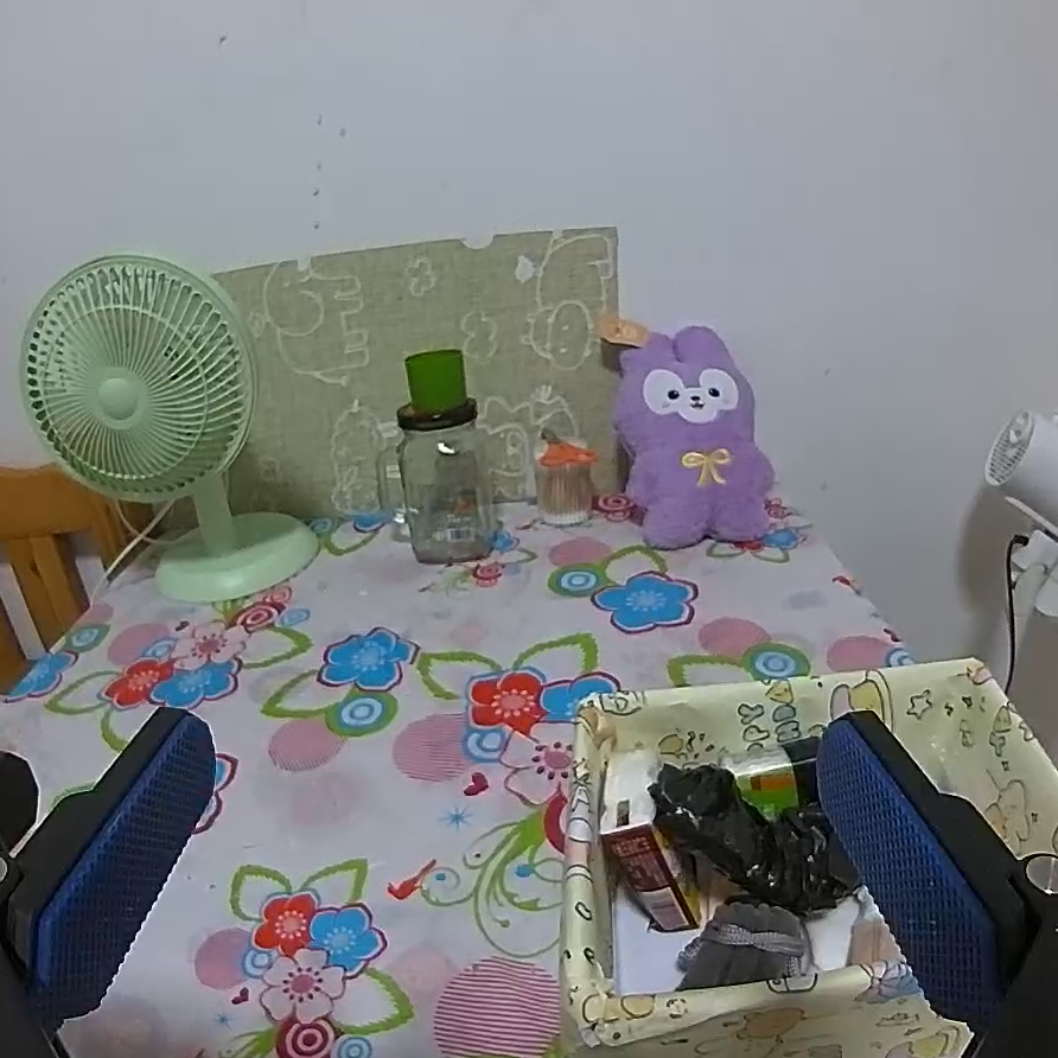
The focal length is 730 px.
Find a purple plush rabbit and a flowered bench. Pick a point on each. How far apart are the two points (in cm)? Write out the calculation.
Purple plush rabbit: at (693, 443), depth ≈ 64.6 cm
Flowered bench: at (402, 765), depth ≈ 42.1 cm
Offset across the image ≈ 31.4 cm
Depth offset = 64.6 − 42.1 = 22.5 cm
Total distance = √(offset across the image² + depth offset²) = √(31.4² + 22.5²) = 38.6 cm
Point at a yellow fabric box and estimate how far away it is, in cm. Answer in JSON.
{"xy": [769, 1037], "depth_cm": 17.4}
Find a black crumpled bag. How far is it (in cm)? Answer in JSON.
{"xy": [744, 835], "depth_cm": 24.5}
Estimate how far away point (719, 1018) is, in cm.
16.7
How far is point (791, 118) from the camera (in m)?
0.65
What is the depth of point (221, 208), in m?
0.68
